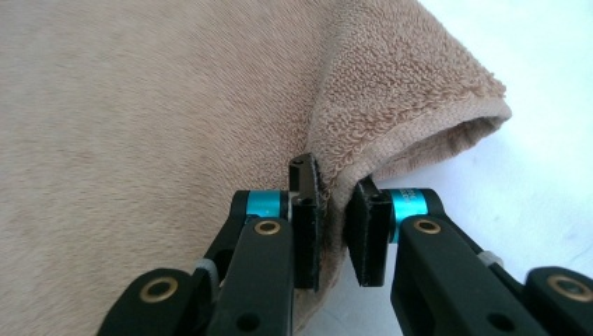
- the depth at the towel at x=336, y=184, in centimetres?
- Approximately 8.8cm.
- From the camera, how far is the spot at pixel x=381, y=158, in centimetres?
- Depth: 8.4cm.
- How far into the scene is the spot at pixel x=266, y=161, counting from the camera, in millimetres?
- It's about 112mm away.
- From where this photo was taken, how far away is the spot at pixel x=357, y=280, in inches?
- About 3.6in from the camera.
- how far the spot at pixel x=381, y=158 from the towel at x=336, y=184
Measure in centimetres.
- Best guess: 1.4cm.
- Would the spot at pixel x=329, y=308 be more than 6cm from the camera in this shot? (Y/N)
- Y
